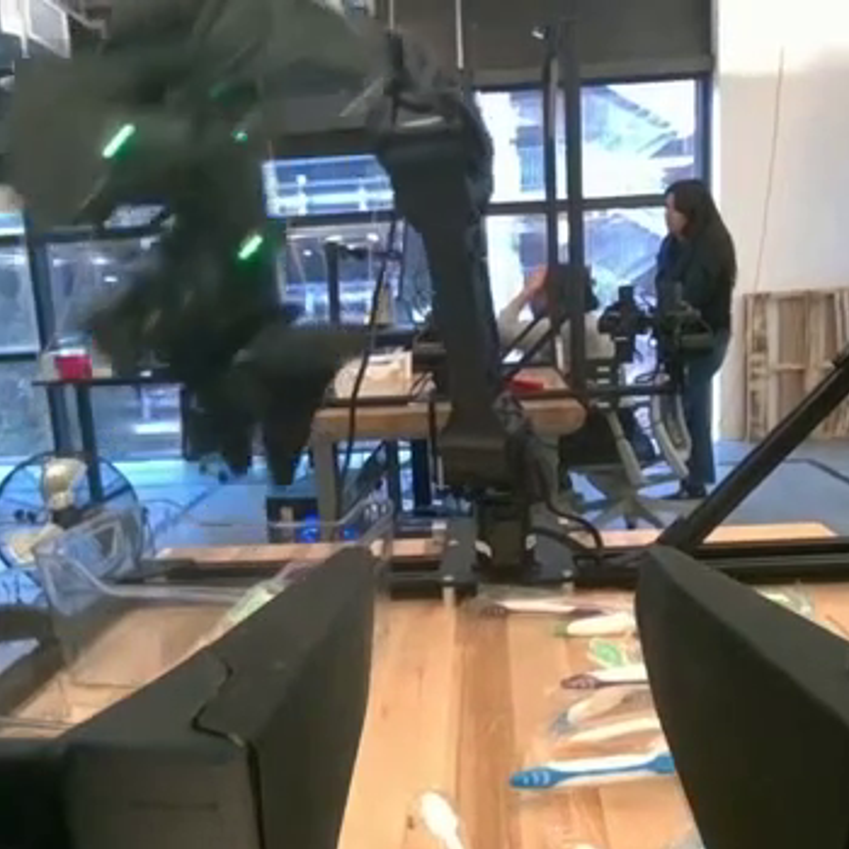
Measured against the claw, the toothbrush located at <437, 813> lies left.
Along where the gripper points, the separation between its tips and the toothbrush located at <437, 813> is 20.7 centimeters.
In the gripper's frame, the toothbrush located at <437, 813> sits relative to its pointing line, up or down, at 25.1 centimeters down.
